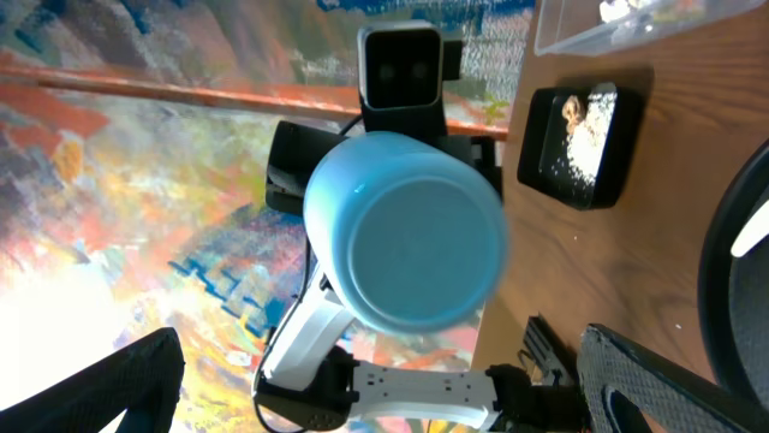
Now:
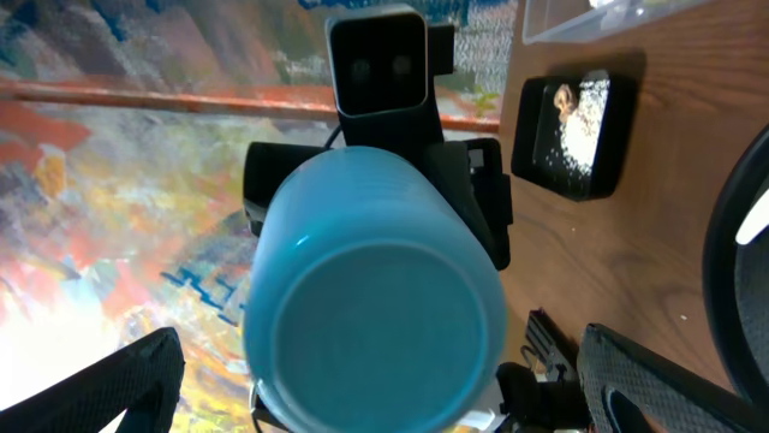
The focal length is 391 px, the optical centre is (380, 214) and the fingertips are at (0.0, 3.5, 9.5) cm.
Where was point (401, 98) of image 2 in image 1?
[416, 97]
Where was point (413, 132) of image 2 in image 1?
[424, 126]
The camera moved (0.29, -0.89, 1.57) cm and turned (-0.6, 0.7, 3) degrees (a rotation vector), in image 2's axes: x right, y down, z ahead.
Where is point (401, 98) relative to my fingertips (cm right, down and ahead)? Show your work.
In image 1: (416, 97)
Lens distortion: small
Without the rotation = (416, 97) rotated by (0.6, -0.7, -3) degrees = (405, 91)
Disparity in y = 91 - 98 = -7 px, too small to triangulate
Estimated depth ~ 18.6 cm
Right of the camera = (x - centre x) * depth / focal length = (401 - 380) * 18.6 / 391 = 1.0 cm
Down from the camera = (y - centre y) * depth / focal length = (98 - 214) * 18.6 / 391 = -5.5 cm
Offset = (right, down, depth) - fingertips = (1.0, -5.5, 18.6) - (0.0, 3.5, 9.5) = (1.0, -9.0, 9.1) cm
Is that point where the fingertips would close? no
